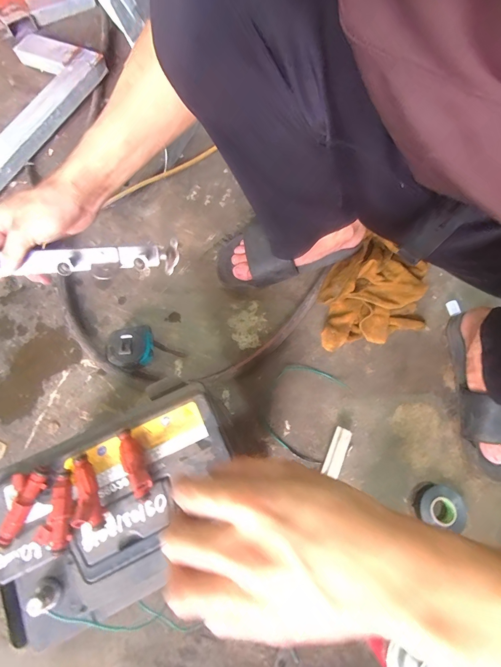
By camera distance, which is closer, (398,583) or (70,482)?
(398,583)

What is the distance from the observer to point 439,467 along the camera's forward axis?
52.4 cm

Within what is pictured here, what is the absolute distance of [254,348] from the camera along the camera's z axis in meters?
0.567

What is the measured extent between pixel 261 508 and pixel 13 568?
28.4cm

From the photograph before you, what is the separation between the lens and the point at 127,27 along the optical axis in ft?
1.507

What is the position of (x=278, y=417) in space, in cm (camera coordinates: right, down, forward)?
(4.7, 13.8, 53.7)

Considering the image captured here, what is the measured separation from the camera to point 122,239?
2.050 ft

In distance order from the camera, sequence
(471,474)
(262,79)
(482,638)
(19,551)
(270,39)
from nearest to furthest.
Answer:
(482,638) → (270,39) → (262,79) → (19,551) → (471,474)

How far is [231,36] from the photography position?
19.8cm

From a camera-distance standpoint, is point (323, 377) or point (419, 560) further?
point (323, 377)

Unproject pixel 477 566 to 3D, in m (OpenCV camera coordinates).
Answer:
(0.110, 0.113, 0.158)

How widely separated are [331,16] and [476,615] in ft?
1.081

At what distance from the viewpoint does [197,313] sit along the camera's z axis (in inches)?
22.83

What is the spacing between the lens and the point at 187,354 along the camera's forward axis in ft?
1.830

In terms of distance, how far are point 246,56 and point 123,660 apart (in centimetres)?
66.8

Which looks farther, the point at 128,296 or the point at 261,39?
the point at 128,296

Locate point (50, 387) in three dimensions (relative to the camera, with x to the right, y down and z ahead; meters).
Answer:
(-0.331, 0.089, 0.540)

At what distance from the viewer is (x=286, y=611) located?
0.576 ft

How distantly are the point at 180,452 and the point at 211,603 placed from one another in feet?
0.553

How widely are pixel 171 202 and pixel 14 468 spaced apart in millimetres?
517

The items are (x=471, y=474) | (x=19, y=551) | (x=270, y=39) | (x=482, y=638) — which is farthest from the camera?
(x=471, y=474)

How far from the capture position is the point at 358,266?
56.3cm

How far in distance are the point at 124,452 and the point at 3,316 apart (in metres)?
0.429
